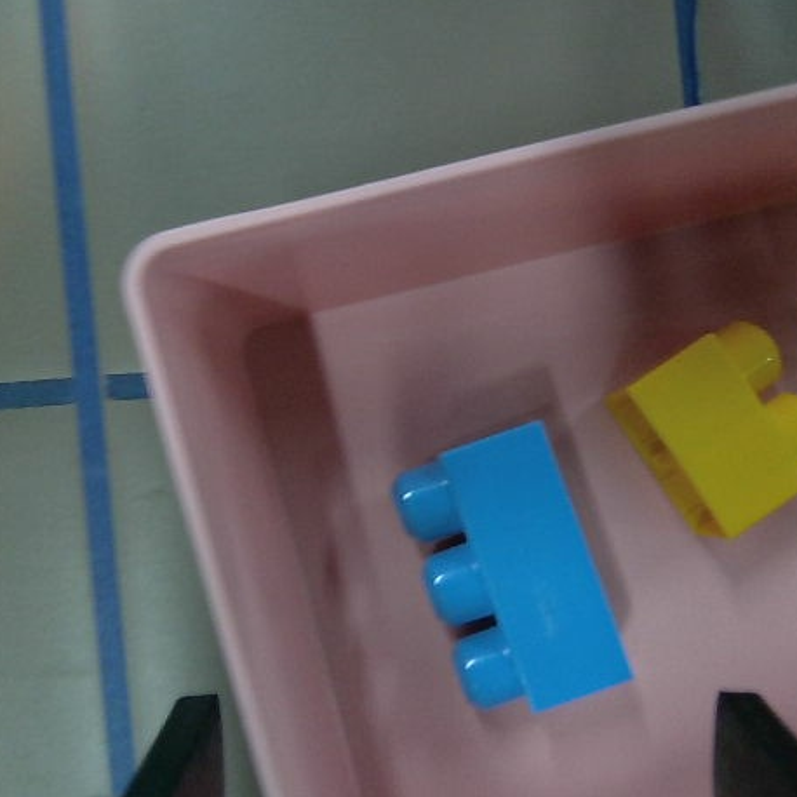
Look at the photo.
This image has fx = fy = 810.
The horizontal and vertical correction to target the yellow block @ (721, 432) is ninety-five millimetres to the right and thirty-seven millimetres up.
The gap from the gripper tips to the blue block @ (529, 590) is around one hundred twenty-one millimetres.
